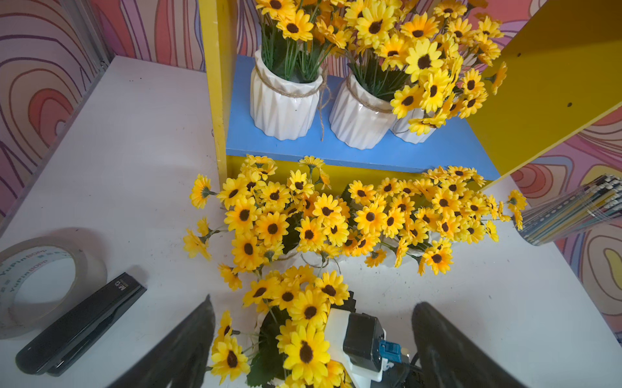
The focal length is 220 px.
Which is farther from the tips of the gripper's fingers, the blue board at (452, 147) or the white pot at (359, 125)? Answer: The blue board.
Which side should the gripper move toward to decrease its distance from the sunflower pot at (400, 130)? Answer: Right.
